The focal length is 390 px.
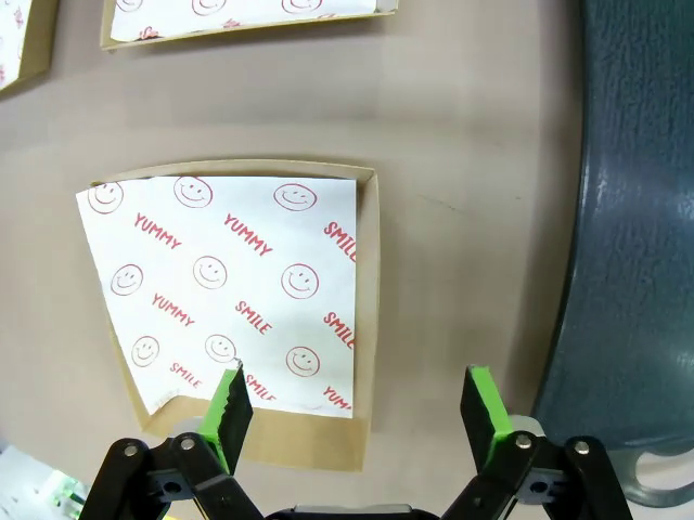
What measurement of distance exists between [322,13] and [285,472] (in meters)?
0.25

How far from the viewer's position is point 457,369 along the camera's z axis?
0.19 m

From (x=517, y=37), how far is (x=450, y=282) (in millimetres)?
117

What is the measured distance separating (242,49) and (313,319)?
13.3cm

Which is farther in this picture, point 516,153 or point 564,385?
point 564,385

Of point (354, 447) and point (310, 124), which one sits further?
point (354, 447)

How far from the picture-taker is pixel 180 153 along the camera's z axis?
0.569 feet

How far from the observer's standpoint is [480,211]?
16.5 centimetres

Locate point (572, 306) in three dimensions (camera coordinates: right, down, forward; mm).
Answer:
(106, 18, 165)

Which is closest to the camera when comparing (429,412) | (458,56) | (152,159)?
(458,56)

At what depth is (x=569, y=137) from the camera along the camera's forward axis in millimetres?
150

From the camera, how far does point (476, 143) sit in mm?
157

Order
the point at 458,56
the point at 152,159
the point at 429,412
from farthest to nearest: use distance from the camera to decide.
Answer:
the point at 429,412 > the point at 152,159 > the point at 458,56

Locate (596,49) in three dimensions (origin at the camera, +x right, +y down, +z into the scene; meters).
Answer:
(0.111, -0.098, 0.130)

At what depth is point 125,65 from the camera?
6.38 inches

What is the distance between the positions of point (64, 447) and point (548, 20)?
18.07 inches

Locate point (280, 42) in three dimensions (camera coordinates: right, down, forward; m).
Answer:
(-0.030, -0.100, 0.153)

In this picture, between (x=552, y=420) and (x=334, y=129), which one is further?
(x=552, y=420)

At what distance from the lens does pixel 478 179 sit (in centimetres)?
16.1

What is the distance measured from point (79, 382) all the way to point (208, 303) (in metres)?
0.14

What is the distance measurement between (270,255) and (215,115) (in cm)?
7.1

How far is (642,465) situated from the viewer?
0.19 m

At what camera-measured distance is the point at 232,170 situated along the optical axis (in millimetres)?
162
